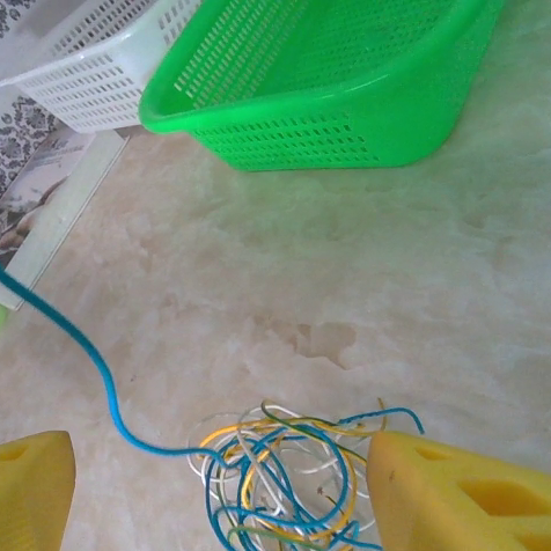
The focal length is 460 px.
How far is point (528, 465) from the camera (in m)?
0.19
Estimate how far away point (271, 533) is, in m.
0.22
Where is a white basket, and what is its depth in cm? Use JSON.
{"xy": [115, 43], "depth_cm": 37.0}
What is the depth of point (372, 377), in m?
0.24
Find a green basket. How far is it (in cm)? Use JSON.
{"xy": [279, 83], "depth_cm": 44.7}
